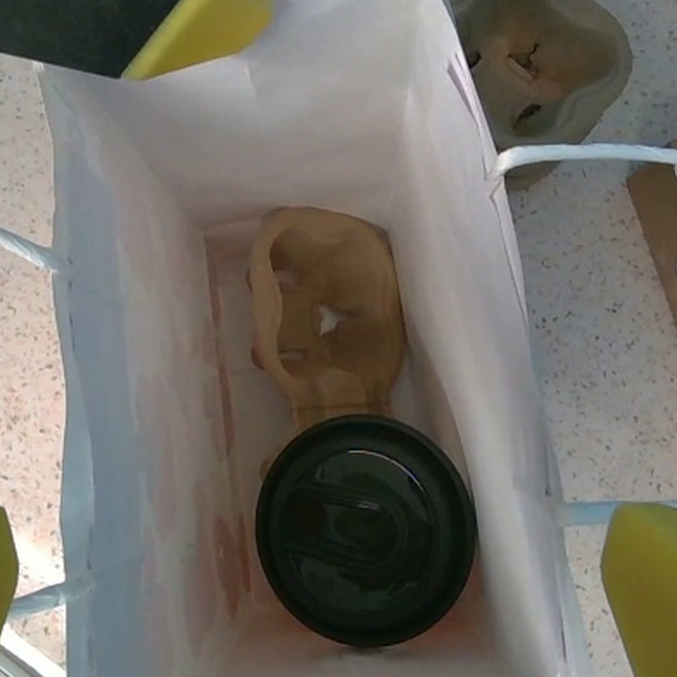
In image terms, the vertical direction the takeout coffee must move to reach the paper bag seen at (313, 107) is up.
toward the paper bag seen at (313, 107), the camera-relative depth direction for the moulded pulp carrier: closer
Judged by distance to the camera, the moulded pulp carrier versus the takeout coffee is farther.
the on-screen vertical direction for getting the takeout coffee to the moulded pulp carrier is up
